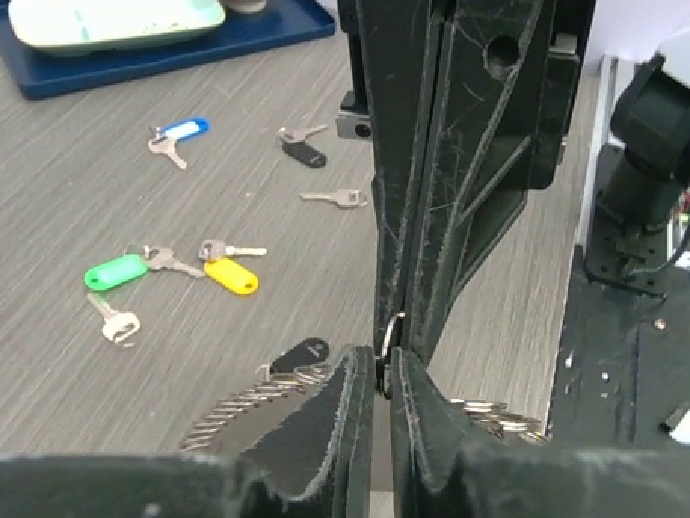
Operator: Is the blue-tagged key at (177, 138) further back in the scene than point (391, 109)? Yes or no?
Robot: yes
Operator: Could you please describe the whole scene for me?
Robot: Several keys, some with coloured plastic tags, are spread across a grey wood-grain table. Black gripper jaws in the foreground are holding a metal ring, with more metal rings around them. A dark blue tray with a pale dish on it sits at the back, and black equipment stands on the right.
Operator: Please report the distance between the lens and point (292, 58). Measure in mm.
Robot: 697 millimeters
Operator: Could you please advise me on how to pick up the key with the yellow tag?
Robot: Grip the flat yellow tag gently by its sides and lift it slowly so the attached key comes along without snagging.
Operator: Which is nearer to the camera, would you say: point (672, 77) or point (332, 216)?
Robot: point (672, 77)
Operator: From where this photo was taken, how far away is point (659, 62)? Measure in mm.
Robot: 437 millimeters
